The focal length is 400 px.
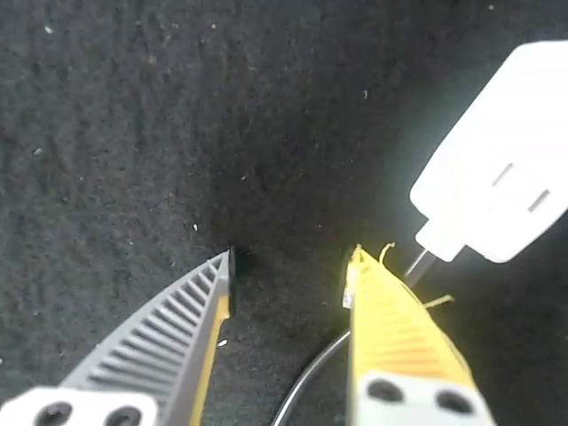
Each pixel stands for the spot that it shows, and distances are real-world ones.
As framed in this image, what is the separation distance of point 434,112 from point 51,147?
4.27 inches

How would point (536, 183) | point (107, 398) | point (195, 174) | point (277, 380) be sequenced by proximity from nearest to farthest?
point (107, 398) < point (536, 183) < point (195, 174) < point (277, 380)

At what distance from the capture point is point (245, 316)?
0.132 metres

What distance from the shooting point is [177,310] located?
0.327 feet

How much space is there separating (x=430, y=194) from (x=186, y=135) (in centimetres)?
7.0

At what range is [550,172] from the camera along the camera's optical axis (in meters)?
0.093

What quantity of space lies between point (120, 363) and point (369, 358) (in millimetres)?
51

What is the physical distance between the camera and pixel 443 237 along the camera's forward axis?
0.114 m

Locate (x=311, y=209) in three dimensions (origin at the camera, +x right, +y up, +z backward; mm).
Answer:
(11, -1, -122)

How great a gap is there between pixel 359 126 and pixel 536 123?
42 mm

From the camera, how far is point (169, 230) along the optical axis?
123 millimetres

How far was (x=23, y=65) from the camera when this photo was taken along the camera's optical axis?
108 millimetres

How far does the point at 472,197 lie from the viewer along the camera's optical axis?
0.104m

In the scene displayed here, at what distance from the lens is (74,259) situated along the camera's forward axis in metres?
0.124

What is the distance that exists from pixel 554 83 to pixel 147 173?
10.5cm

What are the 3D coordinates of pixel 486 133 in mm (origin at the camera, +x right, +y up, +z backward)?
(52, 18, -99)

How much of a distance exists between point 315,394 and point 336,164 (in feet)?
0.267

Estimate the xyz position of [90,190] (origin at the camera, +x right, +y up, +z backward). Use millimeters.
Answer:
(-53, 5, -118)

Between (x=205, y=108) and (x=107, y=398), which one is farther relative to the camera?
(x=205, y=108)

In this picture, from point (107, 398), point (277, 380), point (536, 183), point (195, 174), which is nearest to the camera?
point (107, 398)

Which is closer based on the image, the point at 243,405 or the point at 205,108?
the point at 205,108

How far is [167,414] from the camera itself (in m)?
0.071

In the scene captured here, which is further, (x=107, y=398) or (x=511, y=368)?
(x=511, y=368)
